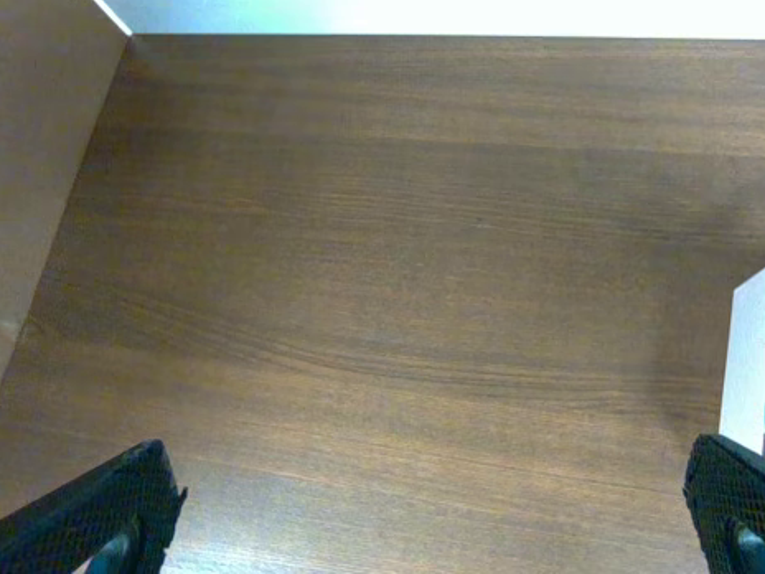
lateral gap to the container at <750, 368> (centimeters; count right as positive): 25.1
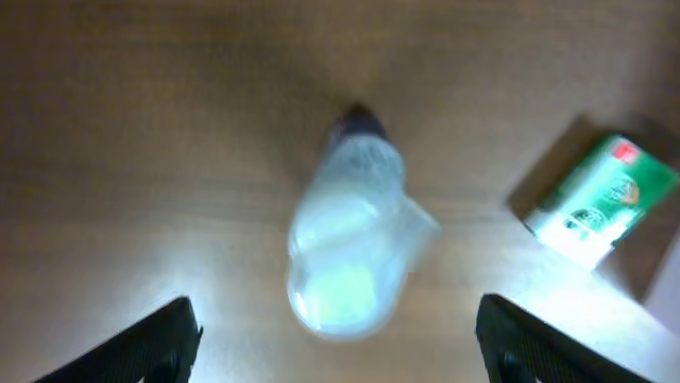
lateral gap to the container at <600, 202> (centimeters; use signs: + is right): 18.2
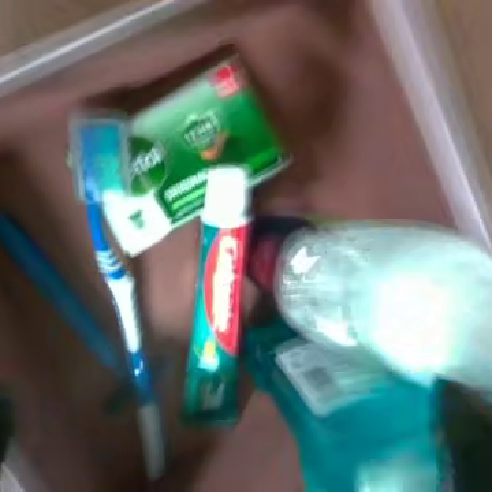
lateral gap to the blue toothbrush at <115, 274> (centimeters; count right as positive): -4.6
